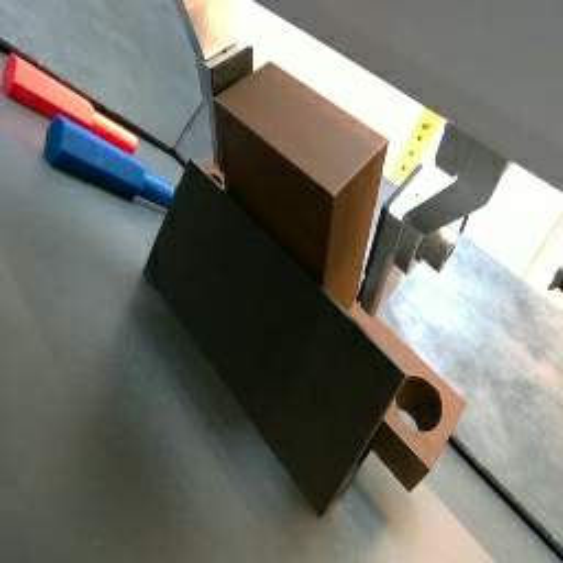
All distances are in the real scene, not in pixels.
[INFO] Euclidean distance pixel x=276, y=344 to pixel x=106, y=484: 7 cm.
[INFO] additional distance pixel x=276, y=344 beyond pixel x=471, y=53: 6 cm.
[INFO] closer one (pixel x=106, y=484, pixel x=276, y=493): Pixel x=106, y=484.
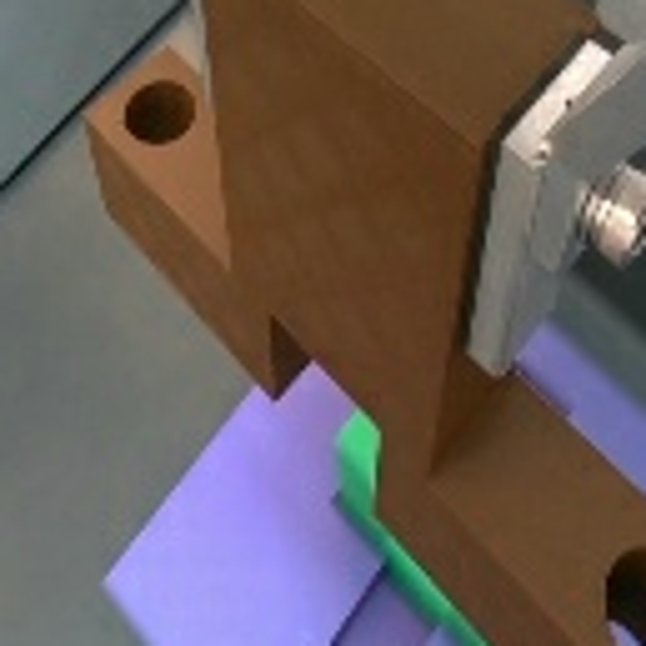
[INFO] Euclidean distance pixel x=307, y=317 to pixel x=328, y=202: 3 cm.
[INFO] additional distance pixel x=167, y=578 beyond pixel x=328, y=202: 24 cm.
[INFO] closer one (pixel x=458, y=147, pixel x=558, y=618): Pixel x=458, y=147.
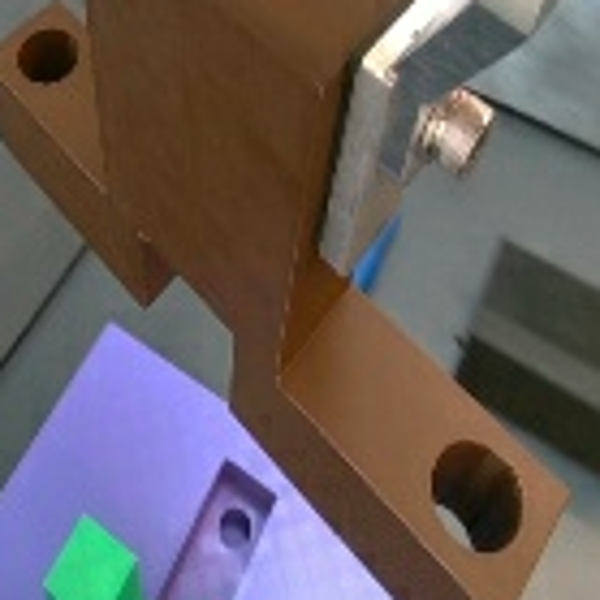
[INFO] Euclidean distance pixel x=239, y=524 to pixel x=123, y=135: 27 cm.
[INFO] additional distance pixel x=239, y=524 beyond pixel x=412, y=524: 24 cm.
[INFO] closer one (pixel x=174, y=261, pixel x=278, y=502): Pixel x=174, y=261.
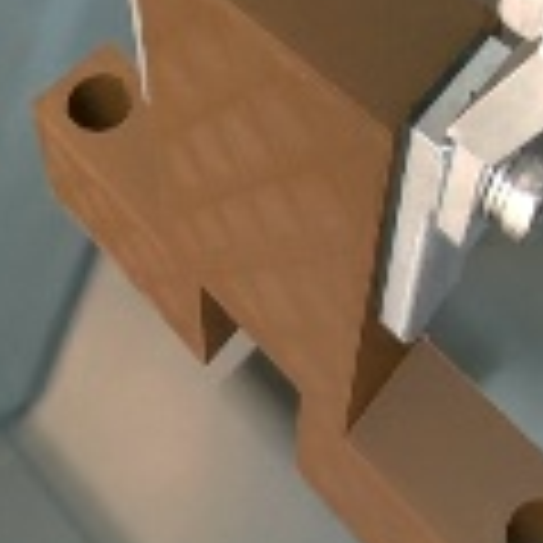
[INFO] Euclidean distance pixel x=390, y=175 to pixel x=221, y=435: 37 cm.
[INFO] closer one (pixel x=57, y=98, pixel x=308, y=61): Pixel x=308, y=61.
